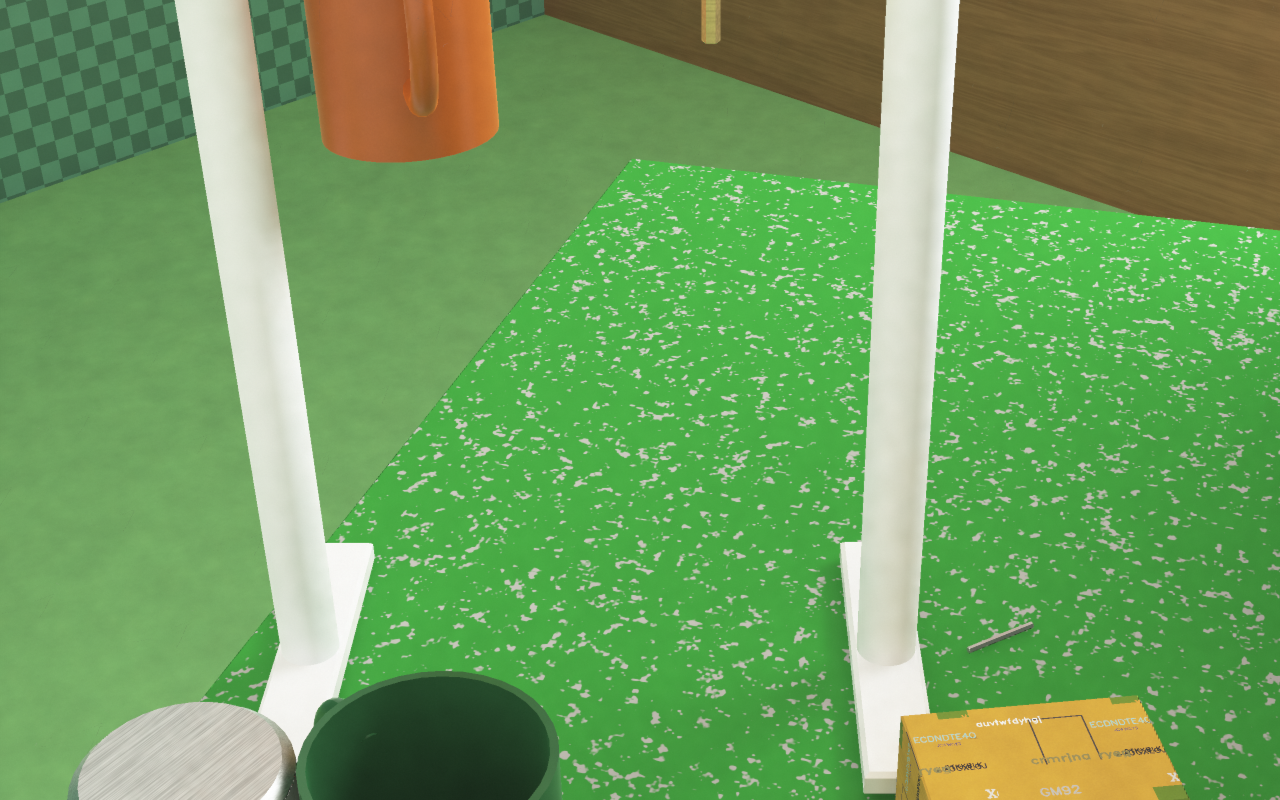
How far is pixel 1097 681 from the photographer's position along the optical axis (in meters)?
0.793

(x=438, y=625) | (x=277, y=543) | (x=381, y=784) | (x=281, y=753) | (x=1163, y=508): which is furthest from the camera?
(x=1163, y=508)

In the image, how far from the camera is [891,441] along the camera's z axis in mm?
728

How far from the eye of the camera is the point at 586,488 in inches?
36.63

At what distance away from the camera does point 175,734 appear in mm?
616

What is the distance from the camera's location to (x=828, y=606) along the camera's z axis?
2.765ft

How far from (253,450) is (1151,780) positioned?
372 millimetres

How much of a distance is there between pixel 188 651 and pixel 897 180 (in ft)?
5.604

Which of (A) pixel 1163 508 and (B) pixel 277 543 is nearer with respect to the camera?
(B) pixel 277 543

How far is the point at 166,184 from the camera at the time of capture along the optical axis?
11.051ft

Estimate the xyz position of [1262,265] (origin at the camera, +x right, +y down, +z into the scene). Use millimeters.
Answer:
(381, -82, 1119)

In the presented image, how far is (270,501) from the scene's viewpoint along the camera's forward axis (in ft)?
2.471

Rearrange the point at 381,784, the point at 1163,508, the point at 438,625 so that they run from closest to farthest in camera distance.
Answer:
the point at 381,784 < the point at 438,625 < the point at 1163,508

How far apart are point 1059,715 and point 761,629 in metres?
0.166

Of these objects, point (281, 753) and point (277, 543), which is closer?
point (281, 753)

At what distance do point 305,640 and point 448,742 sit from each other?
6.38 inches

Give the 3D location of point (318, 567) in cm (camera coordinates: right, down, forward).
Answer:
(-13.7, 7.1, 77.7)

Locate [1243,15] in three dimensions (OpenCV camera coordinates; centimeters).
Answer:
(94.7, -60.3, 286.7)

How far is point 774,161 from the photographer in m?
3.386

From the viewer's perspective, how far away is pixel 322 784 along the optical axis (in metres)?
0.618

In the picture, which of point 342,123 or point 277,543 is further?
point 277,543

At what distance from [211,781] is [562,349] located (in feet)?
1.612

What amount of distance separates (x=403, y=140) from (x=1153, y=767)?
36.1 centimetres
